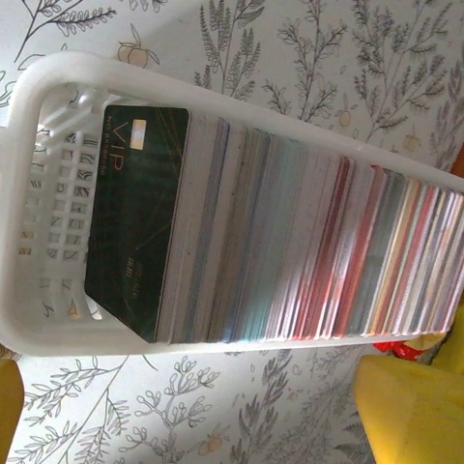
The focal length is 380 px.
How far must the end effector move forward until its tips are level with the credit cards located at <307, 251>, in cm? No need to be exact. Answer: About 7 centimetres.
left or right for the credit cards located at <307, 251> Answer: Right.
